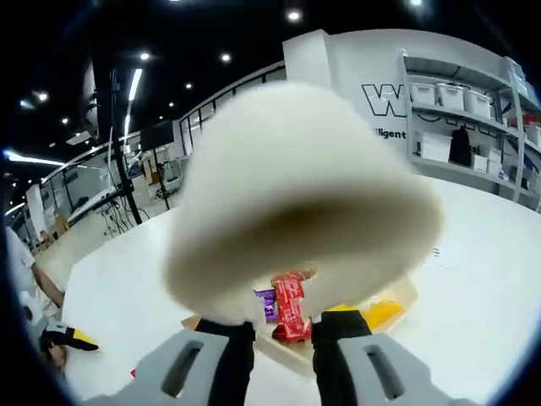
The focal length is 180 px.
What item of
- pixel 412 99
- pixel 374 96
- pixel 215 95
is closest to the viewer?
pixel 412 99

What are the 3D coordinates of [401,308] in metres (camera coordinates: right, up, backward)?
(0.118, -0.094, -0.125)

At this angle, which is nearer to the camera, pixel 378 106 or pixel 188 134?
pixel 378 106

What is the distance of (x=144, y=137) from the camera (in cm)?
184.8

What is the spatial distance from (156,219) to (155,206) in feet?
11.30

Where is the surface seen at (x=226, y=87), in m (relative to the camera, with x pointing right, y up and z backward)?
(-1.327, 3.123, -3.561)

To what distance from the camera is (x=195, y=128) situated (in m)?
4.81

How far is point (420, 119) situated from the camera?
4.854ft

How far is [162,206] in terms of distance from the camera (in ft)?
9.87

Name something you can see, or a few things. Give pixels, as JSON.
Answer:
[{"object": "red wrapped snack", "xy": [289, 309]}]

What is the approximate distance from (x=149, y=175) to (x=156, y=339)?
5.42 metres

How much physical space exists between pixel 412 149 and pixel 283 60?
300.5 cm

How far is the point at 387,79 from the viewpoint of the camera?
4.928 feet

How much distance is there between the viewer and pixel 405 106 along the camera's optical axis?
1537mm

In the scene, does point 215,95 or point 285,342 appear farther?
point 215,95

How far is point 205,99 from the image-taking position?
4115 mm

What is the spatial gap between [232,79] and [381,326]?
4787 mm

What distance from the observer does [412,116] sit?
152.5 cm
